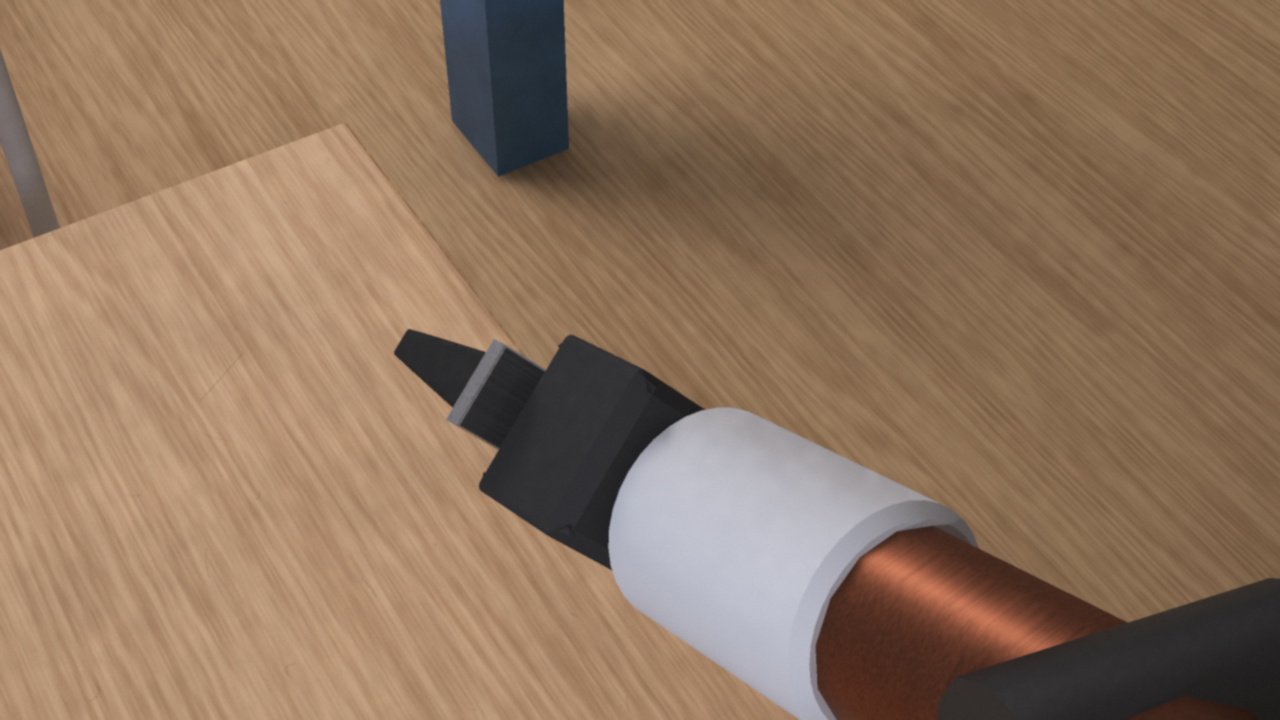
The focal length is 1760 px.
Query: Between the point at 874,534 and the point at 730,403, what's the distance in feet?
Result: Approximately 4.7 ft.
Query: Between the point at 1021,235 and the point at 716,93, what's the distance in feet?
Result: Approximately 1.3 ft.
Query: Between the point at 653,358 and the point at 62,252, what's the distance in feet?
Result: Approximately 3.4 ft.
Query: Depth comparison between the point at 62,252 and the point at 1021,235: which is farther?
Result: The point at 1021,235.
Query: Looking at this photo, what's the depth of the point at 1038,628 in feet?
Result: Approximately 1.0 ft.
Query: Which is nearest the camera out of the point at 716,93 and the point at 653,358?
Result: The point at 653,358.
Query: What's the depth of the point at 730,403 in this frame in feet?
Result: Approximately 5.8 ft.
